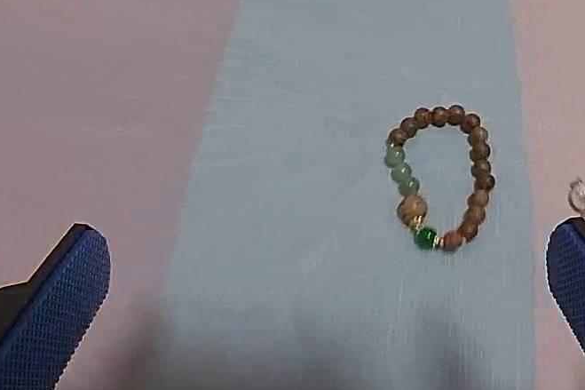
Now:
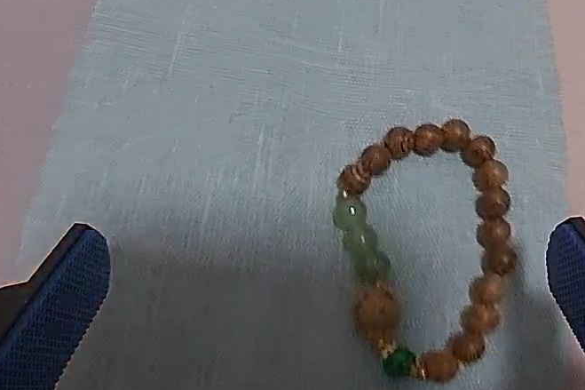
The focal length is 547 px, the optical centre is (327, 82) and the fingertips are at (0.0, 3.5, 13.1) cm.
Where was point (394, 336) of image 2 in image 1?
[423, 221]
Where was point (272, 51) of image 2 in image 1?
[345, 68]
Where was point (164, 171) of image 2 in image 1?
[282, 135]
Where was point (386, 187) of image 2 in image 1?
[416, 141]
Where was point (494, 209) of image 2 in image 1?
[481, 154]
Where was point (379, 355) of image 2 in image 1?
[413, 231]
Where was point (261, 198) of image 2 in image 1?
[341, 150]
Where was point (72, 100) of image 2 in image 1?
[218, 95]
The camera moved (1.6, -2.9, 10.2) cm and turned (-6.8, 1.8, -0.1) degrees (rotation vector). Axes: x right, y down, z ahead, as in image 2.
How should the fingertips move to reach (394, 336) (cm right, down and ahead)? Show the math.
Same point in image 1: (423, 221)
Lens distortion: significant, but it mostly cancels in the depth
Corrected for the turn = (423, 221) rotated by (6.8, -1.8, 0.1) degrees = (403, 153)
Disparity in y = 153 − 336 = -183 px
Pixels from centre = 153 − 82 = 71 px
Depth = (focal length × move down − pixels from centre × move ahead) / disparity = (547 × (-2.9) − 71 × 10.2) / (-183) = (-1586.3 − 724.2) / (-183) = -2310.5 / (-183) = 12.6 cm
Right of the camera ≈ 1.7 cm
Down from the camera ≈ 6.4 cm
Offset = (right, down, depth) − fingertips = (1.7, 6.4, 12.6) − (0.0, 3.5, 13.1) = (1.7, 2.9, -0.5) cm
Between the fingers? no
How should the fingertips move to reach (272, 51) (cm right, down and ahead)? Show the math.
Same point in image 1: (345, 68)
Lens distortion: small
Corrected for the turn = (345, 68) rotated by (6.8, -1.8, 0.1) degrees = (328, 3)
Disparity in x = 328 − 272 = 56 px
Pixels from centre = 328 − 327 = 1 px
Depth = (focal length × move right − pixels from centre × move ahead) / disparity = (547 × 1.6 − 1 × 10.2) / 56 = (875.2 − 10.2) / 56 = 865 / 56 = 15.4 cm
Right of the camera = (x − centre x) × depth / focal length = (272 − 327) × 15.4 / 547 = -1.5 cm
Down from the camera = (y − centre y) × depth / focal length = (51 − 82) × 15.4 / 547 = -0.9 cm
Offset = (right, down, depth) − fingertips = (-1.5, -0.9, 15.4) − (0.0, 3.5, 13.1) = (-1.5, -4.4, 2.3) cm
Between the fingers? no
